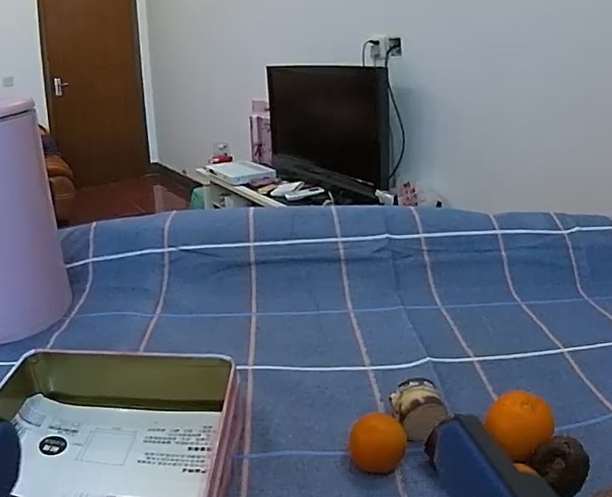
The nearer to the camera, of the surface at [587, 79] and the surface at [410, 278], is the surface at [410, 278].
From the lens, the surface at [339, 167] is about 1974 mm away.
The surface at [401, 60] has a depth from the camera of 1753 mm.
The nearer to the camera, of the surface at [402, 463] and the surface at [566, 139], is the surface at [402, 463].
